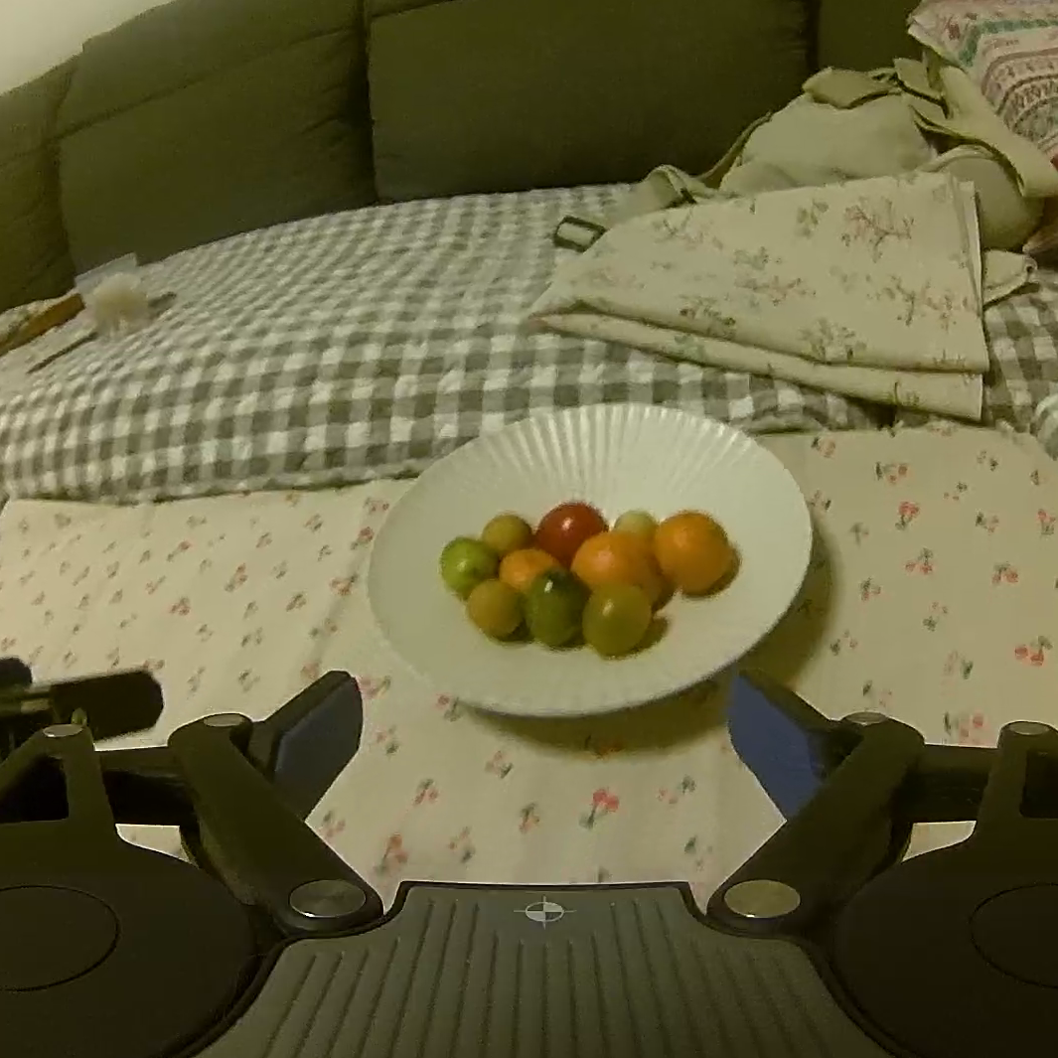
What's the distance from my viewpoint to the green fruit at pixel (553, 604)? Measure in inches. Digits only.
12.6
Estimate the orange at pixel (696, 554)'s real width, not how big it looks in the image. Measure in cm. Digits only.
3.3
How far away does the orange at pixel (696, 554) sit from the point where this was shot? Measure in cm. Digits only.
32.4
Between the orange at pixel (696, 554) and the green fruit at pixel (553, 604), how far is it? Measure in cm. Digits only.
6.7
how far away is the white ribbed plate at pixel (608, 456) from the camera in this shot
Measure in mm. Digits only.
418
